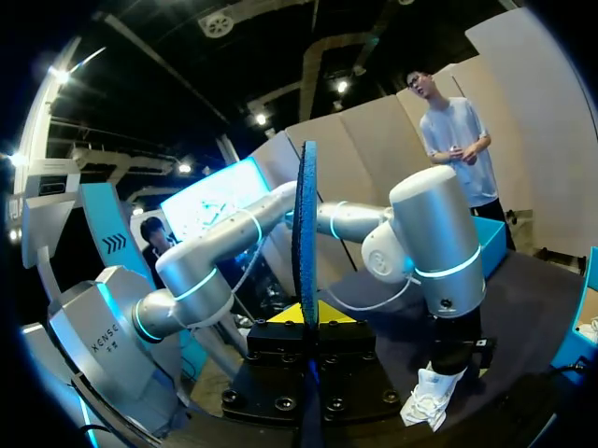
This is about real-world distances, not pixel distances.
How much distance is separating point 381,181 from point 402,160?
38.7 centimetres

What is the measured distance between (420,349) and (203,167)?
577.7cm

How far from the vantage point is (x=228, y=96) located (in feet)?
10.705

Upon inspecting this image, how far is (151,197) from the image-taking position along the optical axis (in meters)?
4.027

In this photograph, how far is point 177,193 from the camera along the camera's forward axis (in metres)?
1.513

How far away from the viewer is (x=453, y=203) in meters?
0.173

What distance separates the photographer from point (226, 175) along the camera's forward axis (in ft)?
5.682

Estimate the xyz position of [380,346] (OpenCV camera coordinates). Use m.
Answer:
(0.217, 0.373, 0.518)

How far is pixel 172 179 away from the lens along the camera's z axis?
4271 mm

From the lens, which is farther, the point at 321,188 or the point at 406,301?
the point at 321,188

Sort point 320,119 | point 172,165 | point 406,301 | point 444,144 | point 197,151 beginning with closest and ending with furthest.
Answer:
point 406,301 < point 444,144 < point 320,119 < point 172,165 < point 197,151

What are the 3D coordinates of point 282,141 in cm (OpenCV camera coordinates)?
(-29.4, -87.0, 178.6)

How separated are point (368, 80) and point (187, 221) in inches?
206.89

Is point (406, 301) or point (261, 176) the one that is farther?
point (261, 176)

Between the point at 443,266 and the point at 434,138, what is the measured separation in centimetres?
120.6

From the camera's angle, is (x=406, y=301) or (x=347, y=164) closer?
(x=406, y=301)

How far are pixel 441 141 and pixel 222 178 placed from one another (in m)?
1.846

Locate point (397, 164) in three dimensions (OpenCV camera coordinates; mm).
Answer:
(988, -755, 2048)

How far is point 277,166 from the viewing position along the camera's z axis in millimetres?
1913

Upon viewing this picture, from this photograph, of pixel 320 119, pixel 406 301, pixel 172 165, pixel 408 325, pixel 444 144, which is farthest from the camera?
pixel 172 165

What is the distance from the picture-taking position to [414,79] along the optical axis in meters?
0.829

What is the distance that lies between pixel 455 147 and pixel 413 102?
1.371 metres

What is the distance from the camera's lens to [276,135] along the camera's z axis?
1.787 metres
